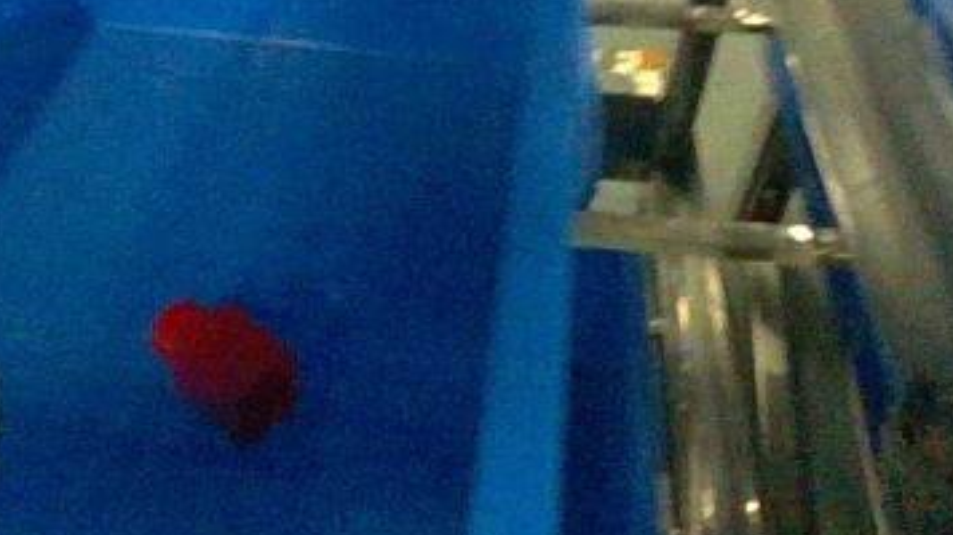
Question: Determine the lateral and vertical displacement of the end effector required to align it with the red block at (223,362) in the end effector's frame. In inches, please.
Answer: Left by 2.2in; down by 7.6in.

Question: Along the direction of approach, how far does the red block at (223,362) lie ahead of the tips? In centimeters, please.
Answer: 22.4cm.

